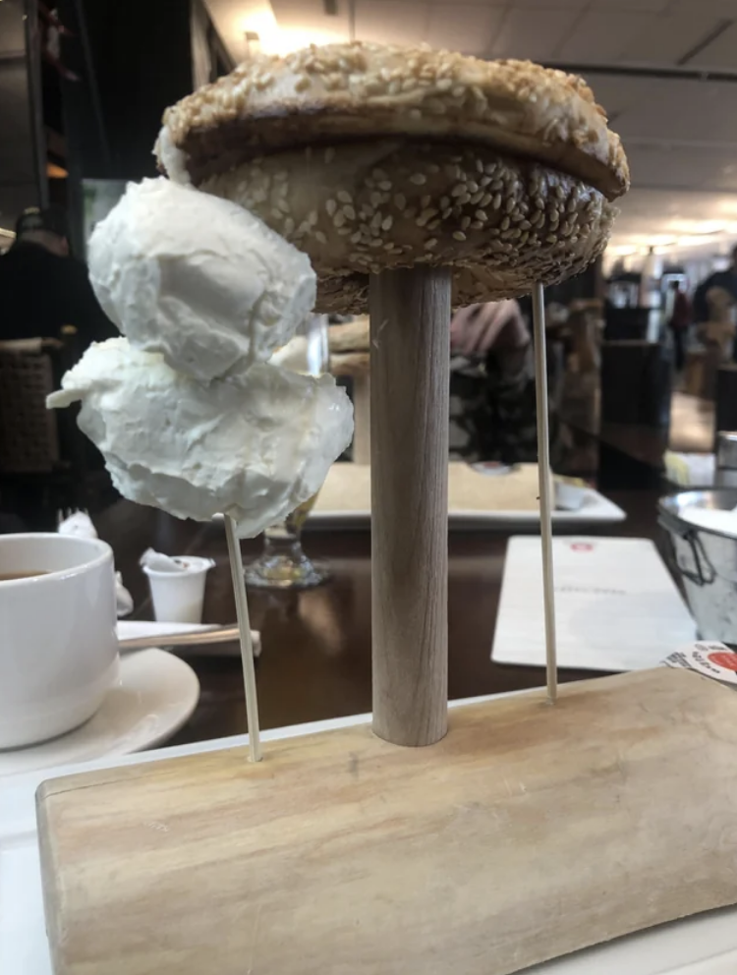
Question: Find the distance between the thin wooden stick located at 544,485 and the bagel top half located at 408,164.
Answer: 11.4 cm

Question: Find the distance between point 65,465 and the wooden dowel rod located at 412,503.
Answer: 38.6 cm

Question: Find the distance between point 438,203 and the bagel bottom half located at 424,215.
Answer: 0.4 cm

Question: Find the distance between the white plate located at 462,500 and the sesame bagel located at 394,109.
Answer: 50.2 cm

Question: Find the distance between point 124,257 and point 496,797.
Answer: 16.8 cm

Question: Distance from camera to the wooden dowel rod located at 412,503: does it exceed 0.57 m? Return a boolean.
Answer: False

